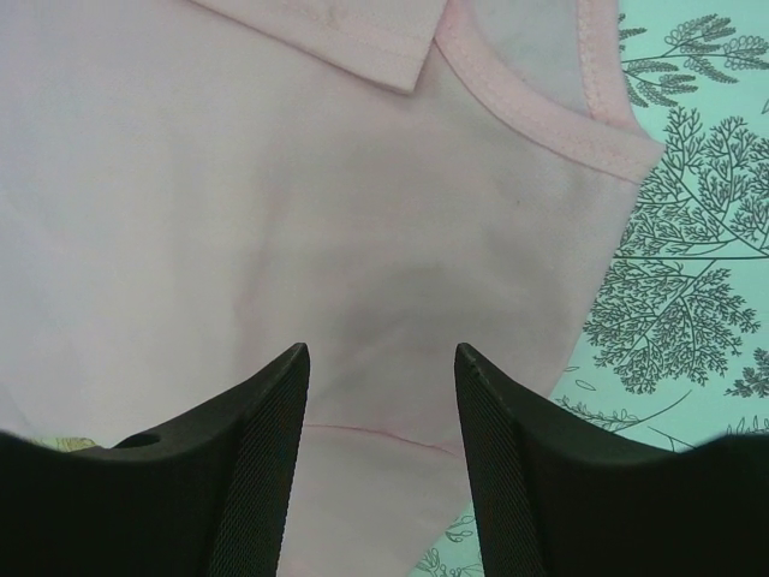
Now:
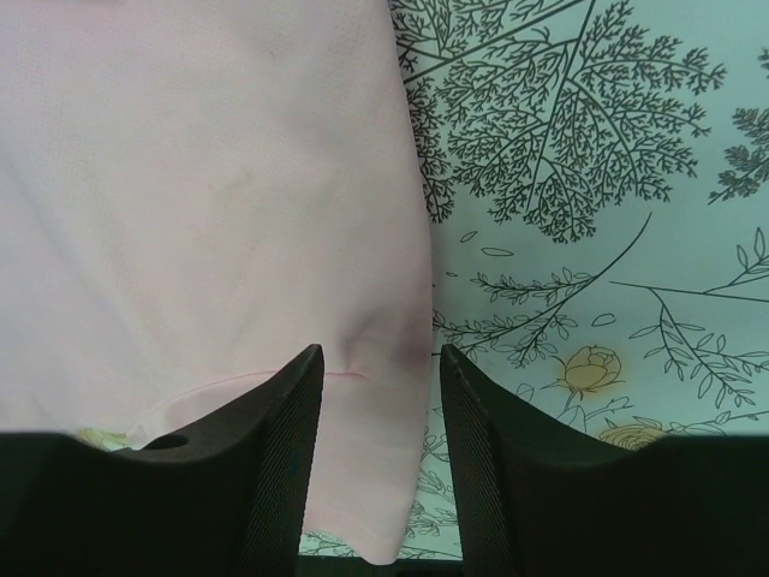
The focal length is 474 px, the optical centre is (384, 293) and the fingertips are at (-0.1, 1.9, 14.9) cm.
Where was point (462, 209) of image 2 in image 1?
[576, 349]
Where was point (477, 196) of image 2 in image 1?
[591, 344]
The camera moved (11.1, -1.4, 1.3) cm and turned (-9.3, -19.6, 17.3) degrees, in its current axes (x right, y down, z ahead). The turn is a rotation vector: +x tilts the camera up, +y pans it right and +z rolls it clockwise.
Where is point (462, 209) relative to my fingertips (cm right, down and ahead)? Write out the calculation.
In image 1: (576, 349)
Lens distortion: small
Without the rotation = (576, 349) rotated by (9.3, 19.6, -17.3) degrees = (803, 173)
Parallax in x = 803 - 462 = 341 px
Pixels from centre = 803 - 384 = 419 px
Depth = (focal length × move right - pixels from centre × move ahead) / parallax = (474 × 11.1 - 419 × 1.3) / 341 = (5261.4 - 544.7) / 341 = 4716.7 / 341 = 13.8 cm
Right of the camera = (x - centre x) × depth / focal length = (462 - 384) × 13.8 / 474 = 2.3 cm
Down from the camera = (y - centre y) × depth / focal length = (209 - 293) × 13.8 / 474 = -2.4 cm
From the fingertips = (right, down, depth) - fingertips = (2.3, -2.4, 13.8) - (-0.1, 1.9, 14.9) = (2.4, -4.3, -1.1) cm
Between the fingers? no
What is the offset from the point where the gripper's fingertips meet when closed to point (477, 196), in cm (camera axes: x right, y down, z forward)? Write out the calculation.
In image 1: (591, 344)
Lens distortion: small
Without the rotation = (591, 344) rotated by (9.3, 19.6, -17.3) degrees = (824, 160)
Parallax in x = 824 - 477 = 347 px
Pixels from centre = 824 - 384 = 440 px
Depth = (focal length × move right - pixels from centre × move ahead) / parallax = (474 × 11.1 - 440 × 1.3) / 347 = (5261.4 - 572) / 347 = 4689.4 / 347 = 13.5 cm
Right of the camera = (x - centre x) × depth / focal length = (477 - 384) × 13.5 / 474 = 2.6 cm
Down from the camera = (y - centre y) × depth / focal length = (196 - 293) × 13.5 / 474 = -2.8 cm
From the fingertips = (right, down, depth) - fingertips = (2.6, -2.8, 13.5) - (-0.1, 1.9, 14.9) = (2.7, -4.7, -1.4) cm
Between the fingers? no
